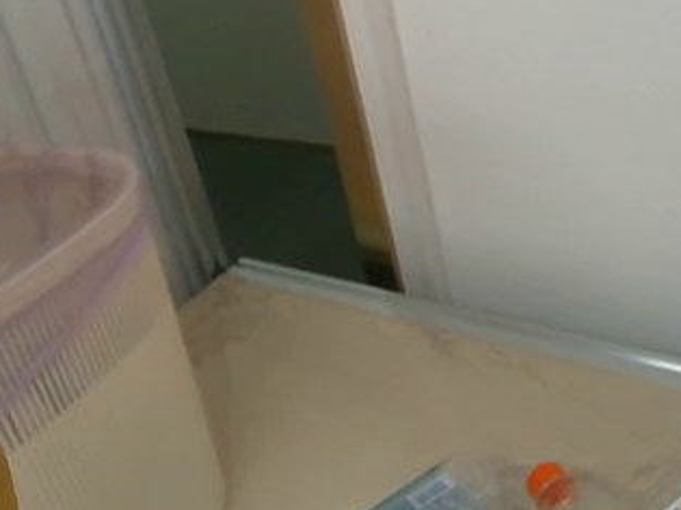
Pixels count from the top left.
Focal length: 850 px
(1) What's the distance to the spot at pixel (72, 271) from the camera position, in inches? No need to be exact.
Solution: Around 21 in
(2) What's the distance to the spot at pixel (331, 487) from the camera position, in inches? No need to be exact.
Solution: Around 28 in
(3) What's the distance to the spot at pixel (567, 150) from the camera position, in inches? No need to be exact.
Solution: Around 31 in
(4) What's the distance to the spot at pixel (321, 115) from the camera position, in inches? No need to be exact.
Solution: Around 121 in
(5) What's the distance to the spot at pixel (580, 294) from the camera position, in inches? No need to be exact.
Solution: Around 34 in
(6) What's the distance to the spot at pixel (52, 504) from the camera position, in inches? No need to be exact.
Solution: Around 22 in
(7) For this image, determine the depth of the spot at pixel (249, 485). Give it in inches. No need to be exact.
Solution: Around 29 in
(8) Could you tell me how far apart the spot at pixel (580, 294) and the spot at pixel (321, 115) really are, in inches? No need to be exact.
Solution: Around 90 in
